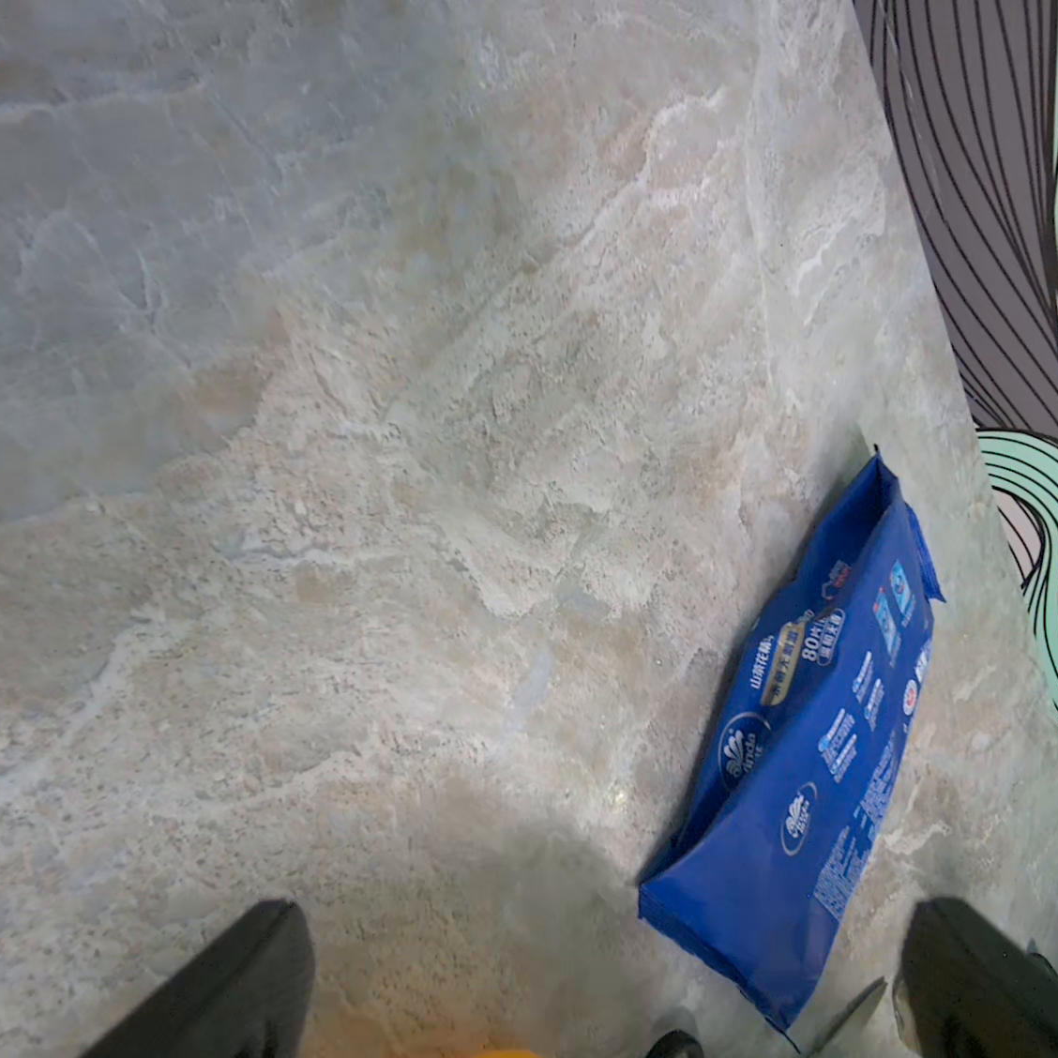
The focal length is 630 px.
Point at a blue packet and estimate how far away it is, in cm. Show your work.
Position in the image: (748, 884)
Edge pixels: (713, 968), (912, 513)
Apparent size = √((912 − 713)² + (968 − 513)²) = 497 px
True size ≈ 20.6 cm
Depth = focal length × true size ÷ apparent size = 630 × 20.6 ÷ 497 = 26.1 cm
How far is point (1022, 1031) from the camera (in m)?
0.070
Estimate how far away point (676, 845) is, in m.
0.242
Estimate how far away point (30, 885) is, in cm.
12.8
